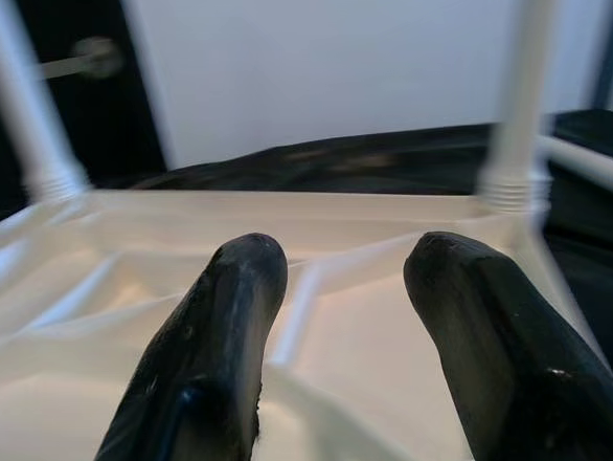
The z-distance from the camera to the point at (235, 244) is 8.8 cm.
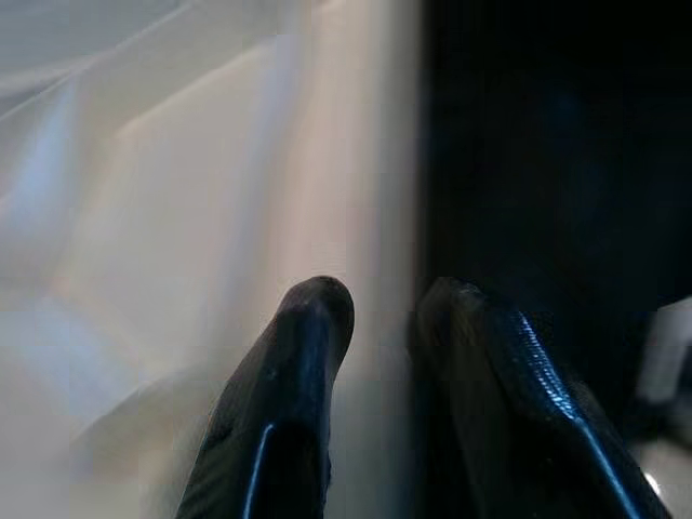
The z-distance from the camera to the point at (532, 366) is 6.1 cm.
